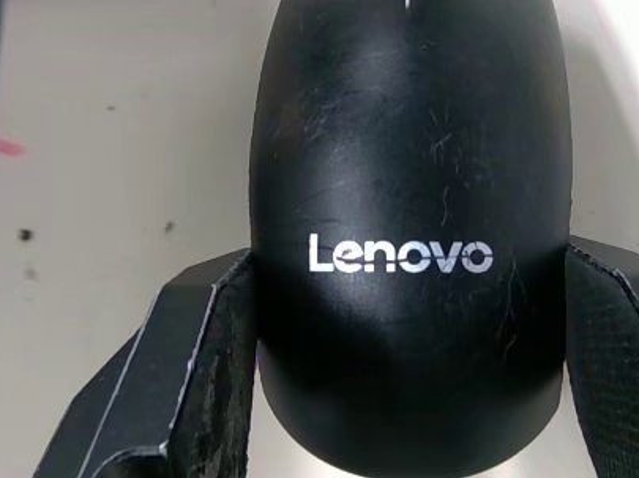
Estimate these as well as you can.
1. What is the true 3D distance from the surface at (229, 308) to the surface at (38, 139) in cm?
10.5
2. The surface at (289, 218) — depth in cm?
9.1
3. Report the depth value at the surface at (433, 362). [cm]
8.3
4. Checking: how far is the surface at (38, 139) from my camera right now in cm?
15.9
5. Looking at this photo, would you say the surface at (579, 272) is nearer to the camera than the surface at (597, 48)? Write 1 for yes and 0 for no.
1
